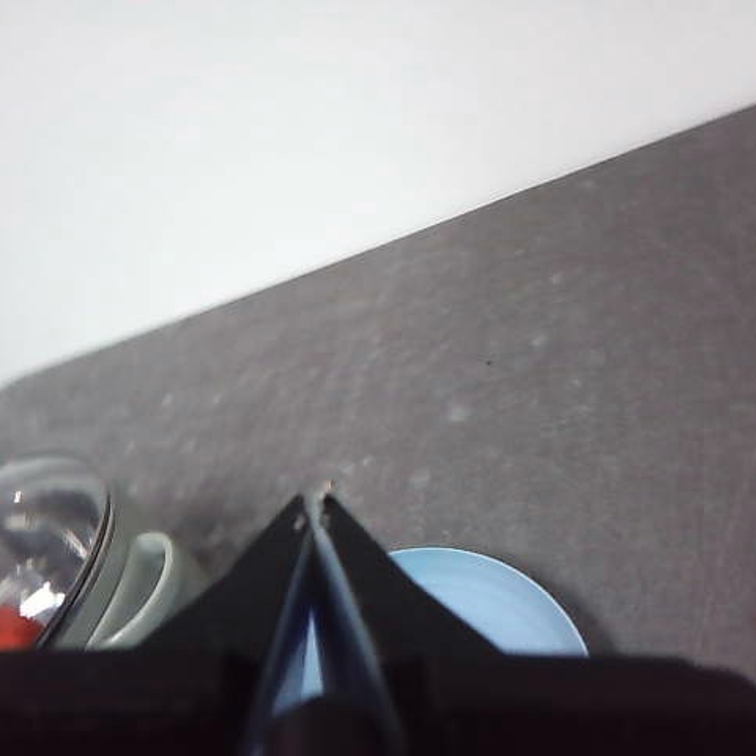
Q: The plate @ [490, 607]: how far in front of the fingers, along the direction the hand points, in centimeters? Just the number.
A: 18.7
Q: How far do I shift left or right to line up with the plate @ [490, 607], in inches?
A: right: 3.7
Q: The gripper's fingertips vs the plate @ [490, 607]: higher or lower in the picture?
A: higher
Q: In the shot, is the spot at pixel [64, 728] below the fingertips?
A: yes
